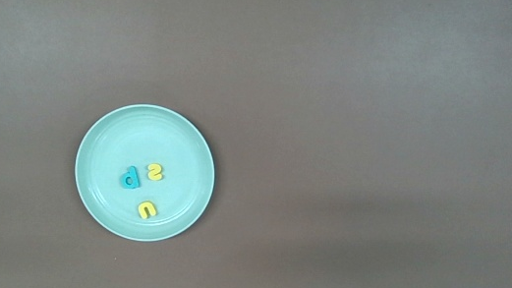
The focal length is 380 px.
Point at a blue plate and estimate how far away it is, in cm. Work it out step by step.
Location: (134, 137)
Edge pixels: (76, 172), (213, 172)
Size in pixels = 213 - 76 = 137 px
True size: about 19.8 cm
Depth = focal length * true size / size in pixels = 380 * 19.8 / 137 = 54.9 cm
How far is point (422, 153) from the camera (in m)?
0.563
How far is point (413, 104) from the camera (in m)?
0.548
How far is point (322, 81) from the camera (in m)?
0.541
